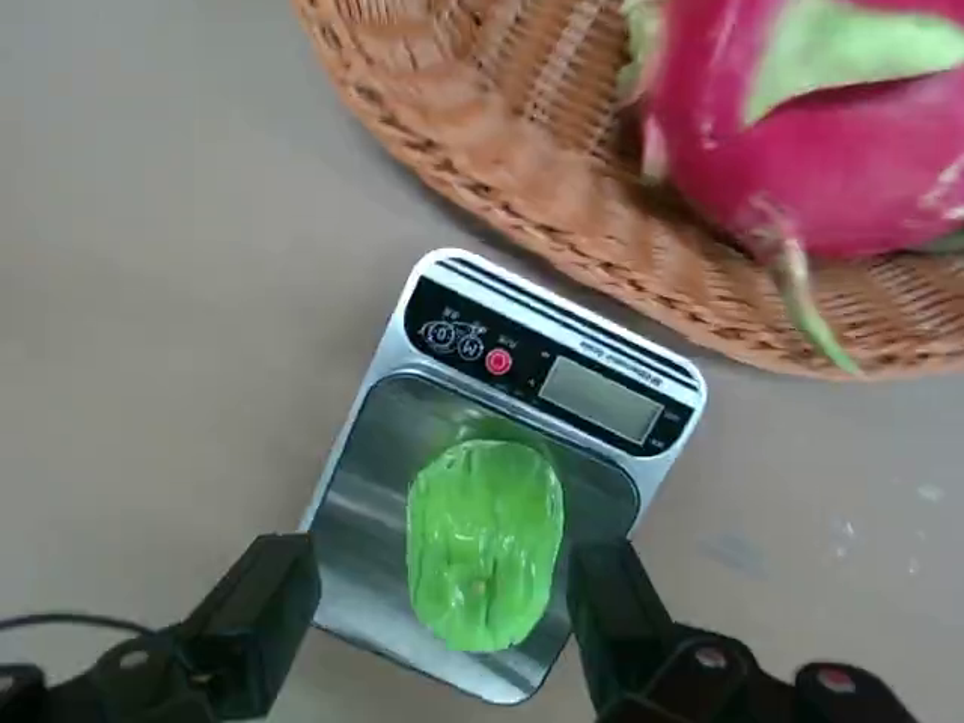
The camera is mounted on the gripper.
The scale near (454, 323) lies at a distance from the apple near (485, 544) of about 10 cm.
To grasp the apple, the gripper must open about 6 cm.
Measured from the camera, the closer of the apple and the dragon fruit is the dragon fruit.
